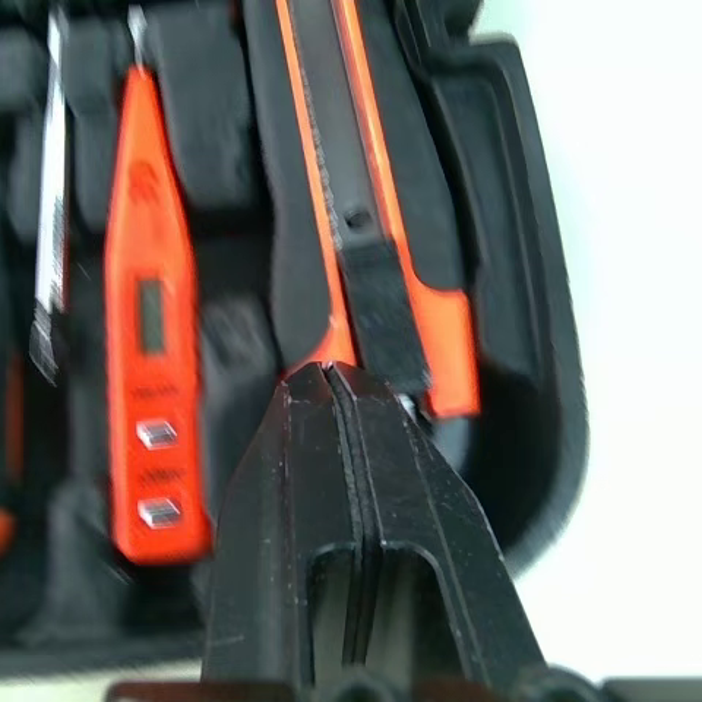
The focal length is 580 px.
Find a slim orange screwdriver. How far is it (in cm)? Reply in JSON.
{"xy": [158, 511], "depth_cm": 10.1}
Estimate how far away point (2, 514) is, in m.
0.11
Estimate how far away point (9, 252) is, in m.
0.12
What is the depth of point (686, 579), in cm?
10.9
